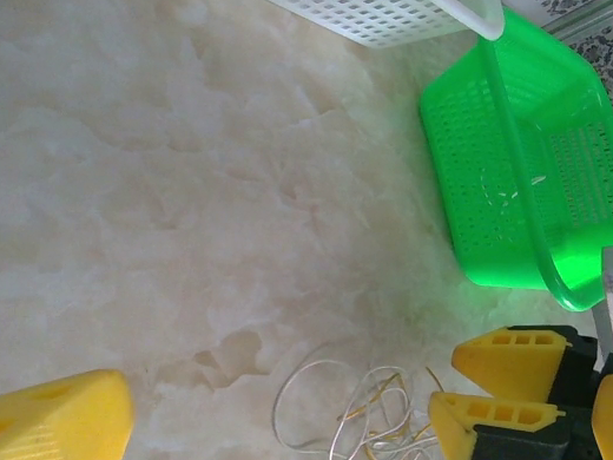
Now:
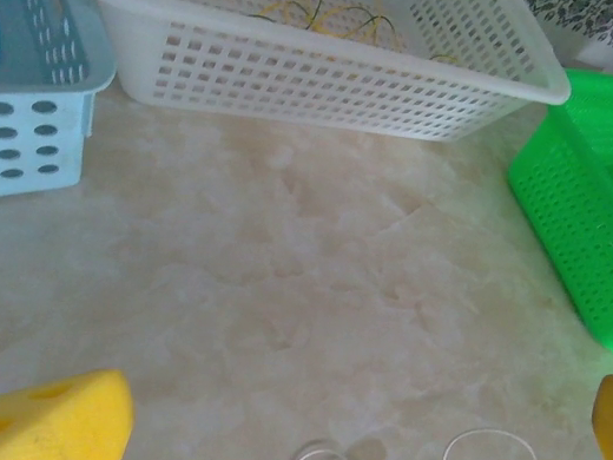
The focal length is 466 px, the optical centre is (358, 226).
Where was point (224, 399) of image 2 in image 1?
[94, 272]
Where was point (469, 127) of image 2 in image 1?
[399, 39]
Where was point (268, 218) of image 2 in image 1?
[168, 81]
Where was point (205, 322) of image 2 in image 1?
[79, 184]
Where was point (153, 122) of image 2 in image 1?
out of view
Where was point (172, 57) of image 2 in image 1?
out of view
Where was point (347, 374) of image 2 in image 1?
[233, 265]
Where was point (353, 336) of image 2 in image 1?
[244, 228]
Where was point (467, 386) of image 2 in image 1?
[345, 293]
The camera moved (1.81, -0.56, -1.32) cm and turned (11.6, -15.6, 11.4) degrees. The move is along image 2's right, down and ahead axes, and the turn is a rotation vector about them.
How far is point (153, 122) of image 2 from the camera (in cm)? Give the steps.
Same point in image 1: out of view, so can't triangulate
Depth ≈ 29.5 cm
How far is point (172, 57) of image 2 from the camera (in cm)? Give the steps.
Same point in image 1: out of view, so can't triangulate
Depth ≈ 24.6 cm
